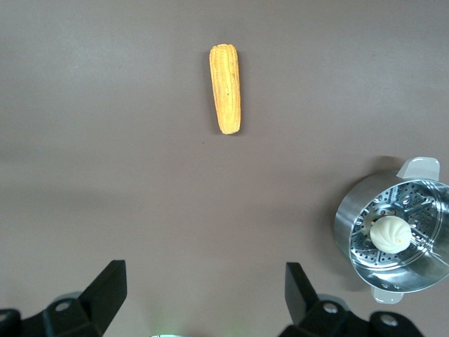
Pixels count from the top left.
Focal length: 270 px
The gap from the gripper tips to the corn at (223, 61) is around 38.8 cm.
